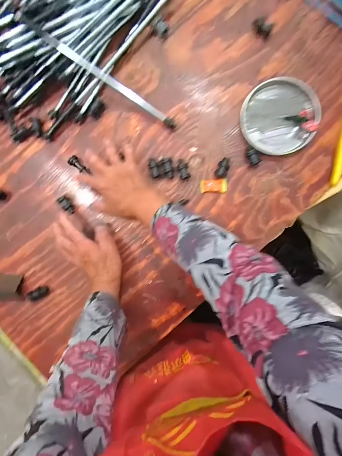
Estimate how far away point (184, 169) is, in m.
0.454
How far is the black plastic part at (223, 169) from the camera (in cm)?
45.8
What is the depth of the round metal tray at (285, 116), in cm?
45.4
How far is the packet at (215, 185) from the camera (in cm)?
46.7
